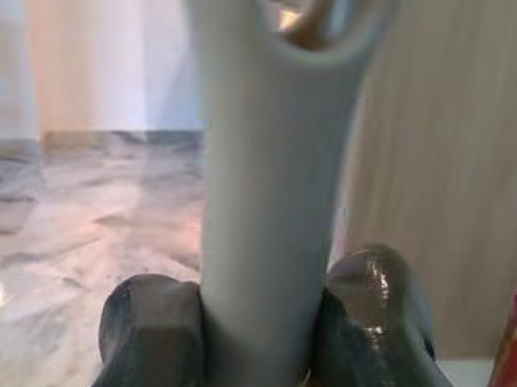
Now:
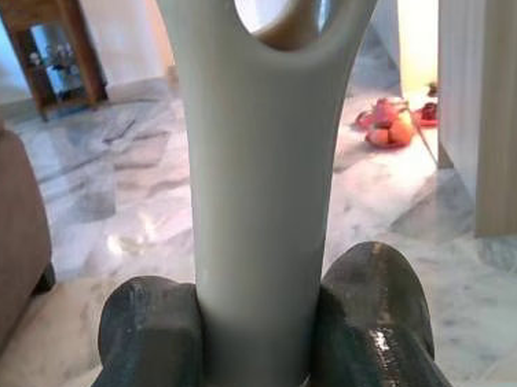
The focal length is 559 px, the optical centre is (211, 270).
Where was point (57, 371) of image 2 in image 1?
out of view
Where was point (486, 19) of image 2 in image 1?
[358, 162]
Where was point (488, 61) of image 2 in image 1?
[357, 199]
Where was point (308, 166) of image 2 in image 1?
on the gripper
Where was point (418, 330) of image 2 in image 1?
on the gripper
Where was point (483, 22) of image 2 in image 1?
[355, 164]
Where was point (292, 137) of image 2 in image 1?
on the gripper
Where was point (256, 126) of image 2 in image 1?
moved
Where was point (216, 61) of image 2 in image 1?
moved
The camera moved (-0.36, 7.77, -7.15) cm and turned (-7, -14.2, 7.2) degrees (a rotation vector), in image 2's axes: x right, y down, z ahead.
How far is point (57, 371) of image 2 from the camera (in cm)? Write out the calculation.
In image 1: out of view, so can't triangulate
Estimated depth ≈ 126.2 cm
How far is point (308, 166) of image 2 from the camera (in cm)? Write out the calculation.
In image 1: it moves with the camera, so can't triangulate
Estimated depth ≈ 7.3 cm
